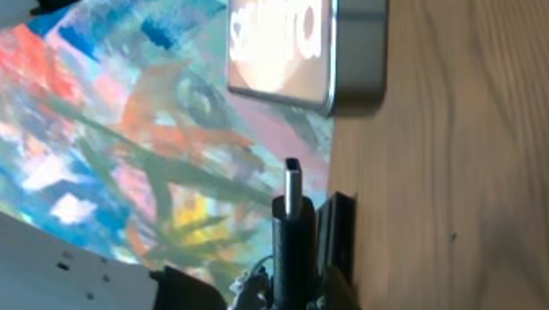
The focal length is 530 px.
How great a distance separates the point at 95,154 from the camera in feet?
3.738

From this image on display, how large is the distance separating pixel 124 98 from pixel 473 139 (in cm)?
75.6

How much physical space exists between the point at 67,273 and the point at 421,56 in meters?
0.400

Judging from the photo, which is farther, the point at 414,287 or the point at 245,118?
the point at 245,118

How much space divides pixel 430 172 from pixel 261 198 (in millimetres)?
734

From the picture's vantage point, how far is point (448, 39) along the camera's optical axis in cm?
51.5

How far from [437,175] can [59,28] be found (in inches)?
29.37

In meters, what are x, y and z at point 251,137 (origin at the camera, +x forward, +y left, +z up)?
(1.037, 0.044, 0.035)

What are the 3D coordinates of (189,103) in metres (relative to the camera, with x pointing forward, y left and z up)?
(0.999, 0.160, 0.098)

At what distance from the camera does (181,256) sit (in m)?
1.368

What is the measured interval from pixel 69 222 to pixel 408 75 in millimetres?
1037

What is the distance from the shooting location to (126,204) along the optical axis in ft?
4.096

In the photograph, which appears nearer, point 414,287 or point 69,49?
point 414,287

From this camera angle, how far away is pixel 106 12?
2.891ft

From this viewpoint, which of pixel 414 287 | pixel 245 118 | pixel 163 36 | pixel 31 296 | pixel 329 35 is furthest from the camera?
pixel 245 118

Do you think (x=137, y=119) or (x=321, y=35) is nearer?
(x=321, y=35)

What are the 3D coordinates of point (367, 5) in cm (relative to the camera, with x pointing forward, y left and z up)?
(7.1, -1.3, 2.0)

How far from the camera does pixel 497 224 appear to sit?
0.346 meters

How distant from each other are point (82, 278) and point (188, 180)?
795 millimetres

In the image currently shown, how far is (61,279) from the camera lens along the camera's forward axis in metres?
0.353

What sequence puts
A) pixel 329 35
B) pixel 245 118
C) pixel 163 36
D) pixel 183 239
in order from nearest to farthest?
1. pixel 329 35
2. pixel 163 36
3. pixel 245 118
4. pixel 183 239

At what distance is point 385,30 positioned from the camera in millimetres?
71

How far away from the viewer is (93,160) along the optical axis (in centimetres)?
115.7
